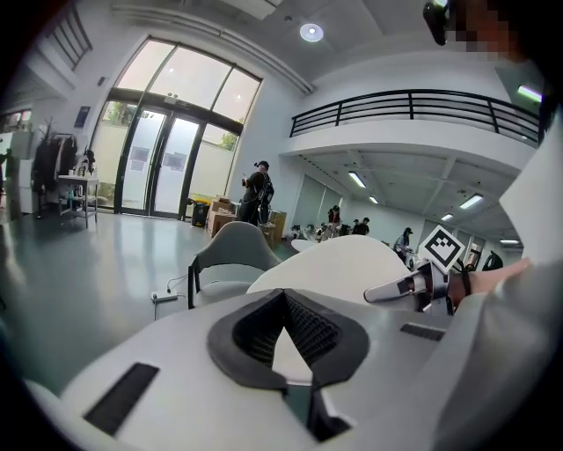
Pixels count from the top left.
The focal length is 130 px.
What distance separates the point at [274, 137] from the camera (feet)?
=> Estimated at 10.9 feet.
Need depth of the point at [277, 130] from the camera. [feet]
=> 10.8 feet or so.
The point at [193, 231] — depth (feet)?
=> Roughly 8.0 feet.
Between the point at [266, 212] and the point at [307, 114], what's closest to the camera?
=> The point at [266, 212], I think.
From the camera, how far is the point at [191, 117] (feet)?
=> About 7.2 feet.
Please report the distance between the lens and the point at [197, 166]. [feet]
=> The point at [197, 166] sits about 8.9 feet away.
